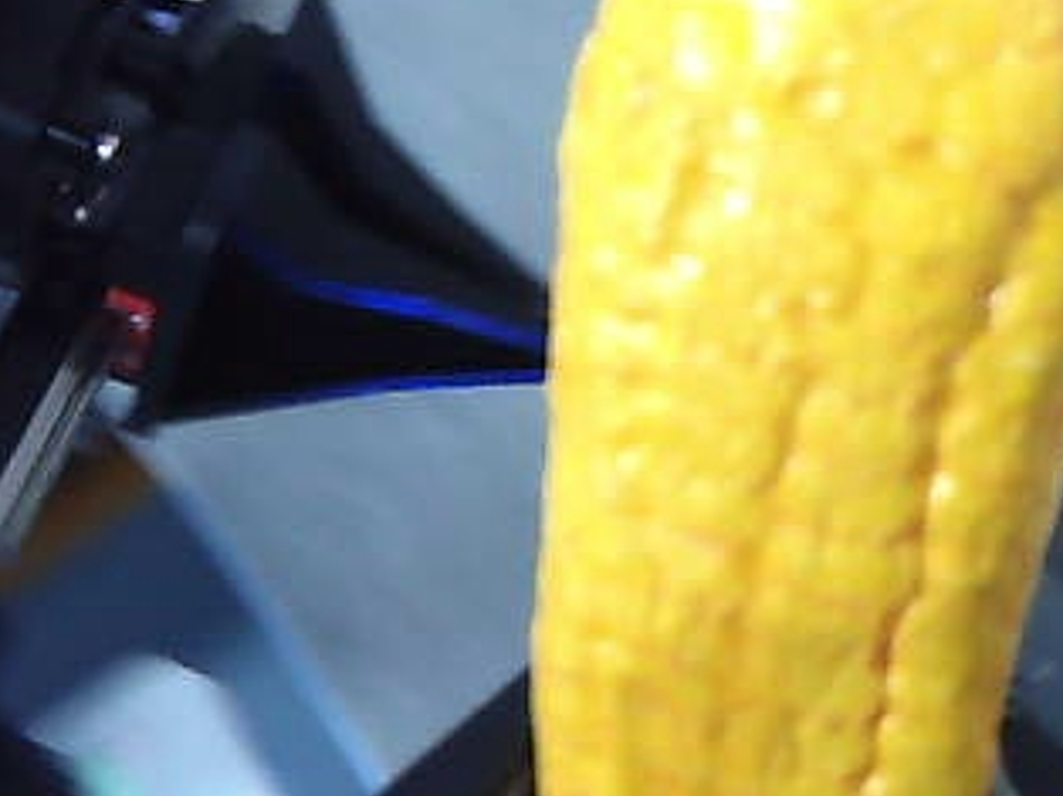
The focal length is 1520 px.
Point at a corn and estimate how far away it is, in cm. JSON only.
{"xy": [827, 486], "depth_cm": 8.7}
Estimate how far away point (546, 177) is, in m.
0.69
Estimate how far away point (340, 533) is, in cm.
59.1
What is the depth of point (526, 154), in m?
0.70
